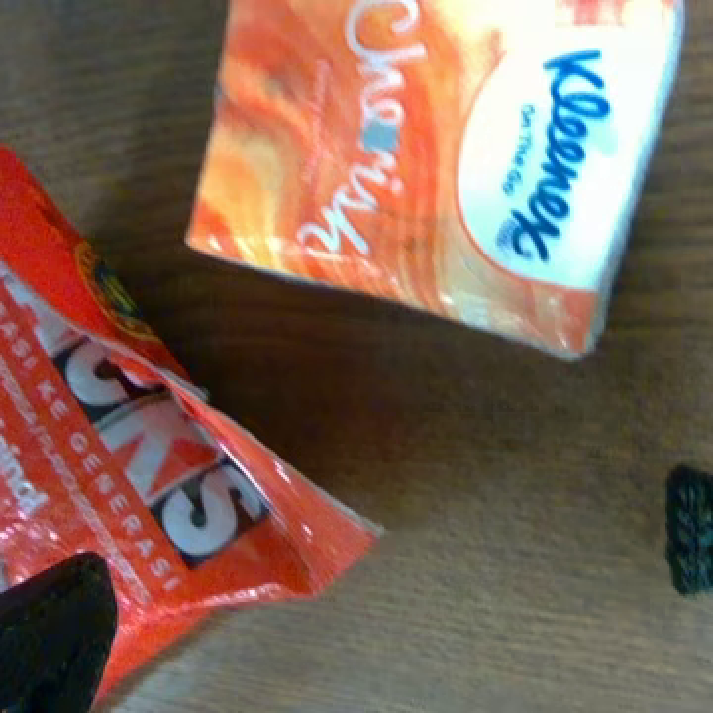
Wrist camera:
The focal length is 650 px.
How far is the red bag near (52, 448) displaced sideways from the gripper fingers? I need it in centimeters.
7.3 cm left.

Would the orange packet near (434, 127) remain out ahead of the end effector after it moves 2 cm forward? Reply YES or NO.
YES.

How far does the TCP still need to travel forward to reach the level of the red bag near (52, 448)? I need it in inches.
1.4 in.

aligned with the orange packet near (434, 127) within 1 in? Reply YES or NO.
NO.

